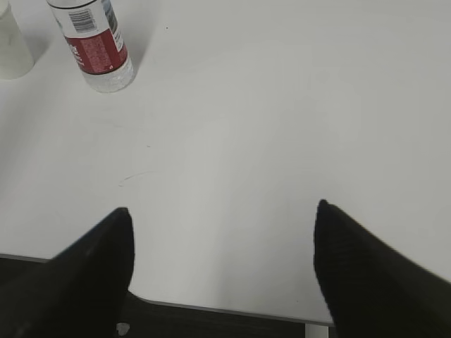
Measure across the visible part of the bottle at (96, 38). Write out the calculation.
Physical size ≈ 5.7 cm
Endpoints: (71, 50), (117, 29)
Size in the image = √((117 - 71)² + (50 - 29)²) = 51 px
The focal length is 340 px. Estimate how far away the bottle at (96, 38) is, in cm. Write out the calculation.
Distance = focal length · physical size / size in the image = 340 · 5.7 / 51 = 38.0 cm
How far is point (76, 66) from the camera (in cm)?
47.9
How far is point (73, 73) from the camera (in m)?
0.472
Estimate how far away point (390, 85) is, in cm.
44.2
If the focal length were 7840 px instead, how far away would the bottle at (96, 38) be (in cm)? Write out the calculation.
Distance = focal length · physical size / size in the image = 7840 · 5.7 / 51 = 876.2 cm
